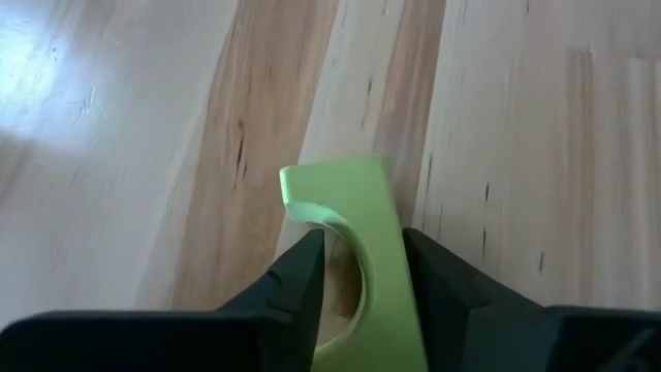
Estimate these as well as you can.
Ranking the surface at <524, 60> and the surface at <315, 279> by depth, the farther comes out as the surface at <524, 60>.
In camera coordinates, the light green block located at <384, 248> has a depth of 8.9 cm.
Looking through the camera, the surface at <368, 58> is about 13.1 cm away.
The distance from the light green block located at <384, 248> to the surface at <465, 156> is 5.1 cm.
